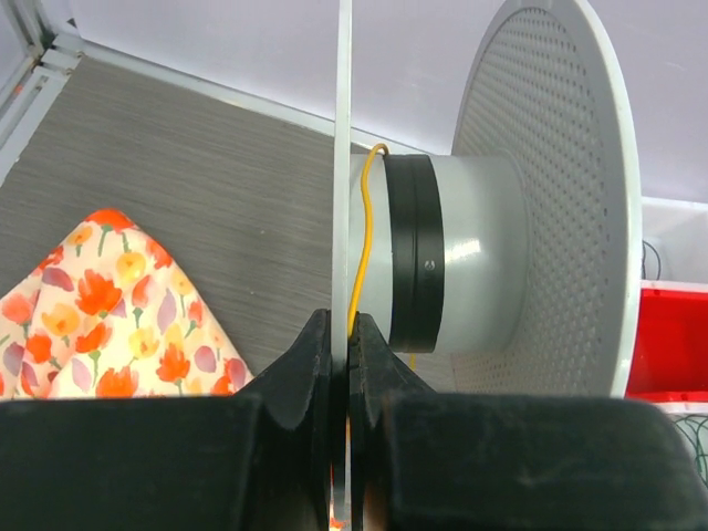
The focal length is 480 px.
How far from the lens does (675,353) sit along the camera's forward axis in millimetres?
598

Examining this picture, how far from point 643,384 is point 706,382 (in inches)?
3.16

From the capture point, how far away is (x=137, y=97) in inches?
22.28

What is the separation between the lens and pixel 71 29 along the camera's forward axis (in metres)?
0.583

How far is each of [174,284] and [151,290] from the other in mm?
22

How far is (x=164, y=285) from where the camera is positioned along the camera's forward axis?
45.7cm

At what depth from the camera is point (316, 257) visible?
53.9cm

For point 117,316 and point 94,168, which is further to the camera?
point 94,168

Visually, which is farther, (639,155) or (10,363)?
(639,155)

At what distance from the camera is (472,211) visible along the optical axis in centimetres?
16.6

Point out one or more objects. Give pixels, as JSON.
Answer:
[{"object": "clear spool", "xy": [553, 221]}]

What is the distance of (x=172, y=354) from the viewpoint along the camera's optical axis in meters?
0.447

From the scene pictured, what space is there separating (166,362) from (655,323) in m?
0.581

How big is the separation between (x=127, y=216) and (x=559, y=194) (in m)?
0.444

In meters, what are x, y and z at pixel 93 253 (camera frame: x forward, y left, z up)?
(0.442, 0.244, 0.011)

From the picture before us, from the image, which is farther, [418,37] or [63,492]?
[418,37]

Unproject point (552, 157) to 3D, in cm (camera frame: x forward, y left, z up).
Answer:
(14.4, -6.0, 3.2)

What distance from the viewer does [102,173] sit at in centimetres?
51.9
